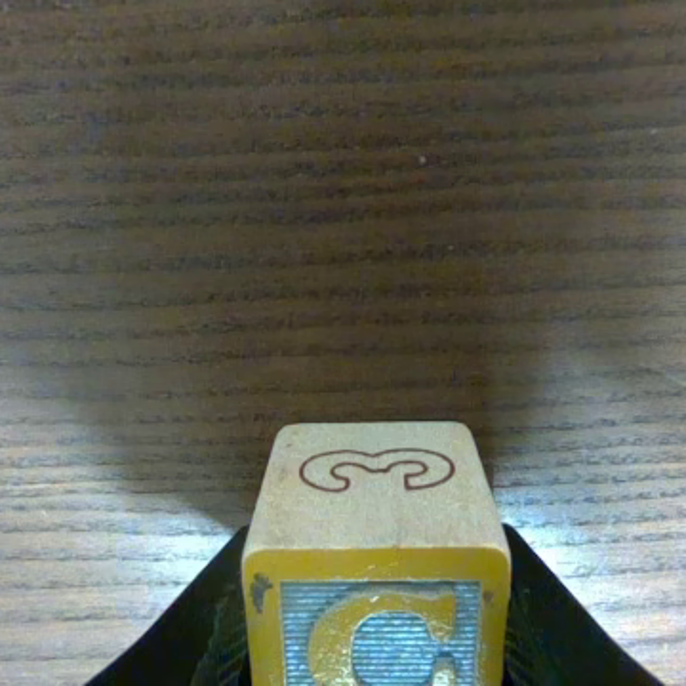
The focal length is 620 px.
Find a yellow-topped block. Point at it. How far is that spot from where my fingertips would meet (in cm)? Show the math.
Where the fingertips would meet: at (358, 562), depth ≈ 9.5 cm
Yellow-topped block: at (374, 559), depth ≈ 6.8 cm
Ahead = object depth − fingertip depth = 6.8 − 9.5 = -2.7 cm
Right of the fingertips ≈ 0.2 cm
Down from the fingertips ≈ -1.0 cm
Total distance = √(ahead² + right² + down²) = √((-2.7)² + 0.2² + (-1.0)²) = 2.9 cm
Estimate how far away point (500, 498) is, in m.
0.100
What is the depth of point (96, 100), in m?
0.079
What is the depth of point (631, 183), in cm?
8.3
